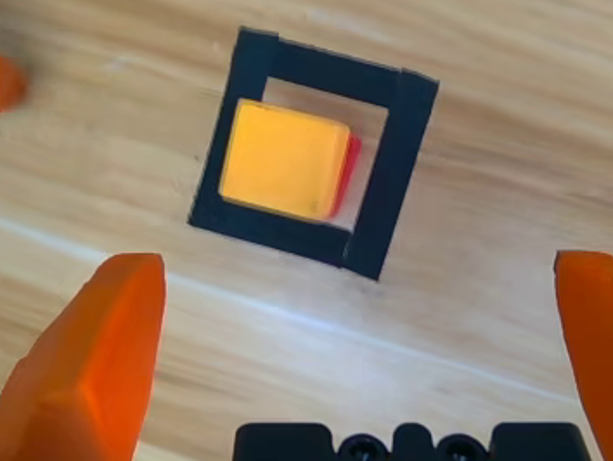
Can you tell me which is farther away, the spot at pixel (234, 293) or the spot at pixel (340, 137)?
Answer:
The spot at pixel (234, 293).
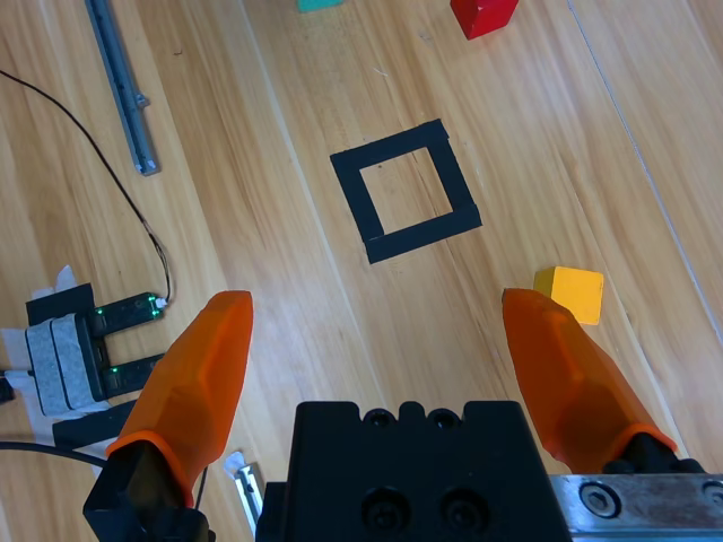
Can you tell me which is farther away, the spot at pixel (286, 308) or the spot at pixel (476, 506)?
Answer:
The spot at pixel (286, 308).
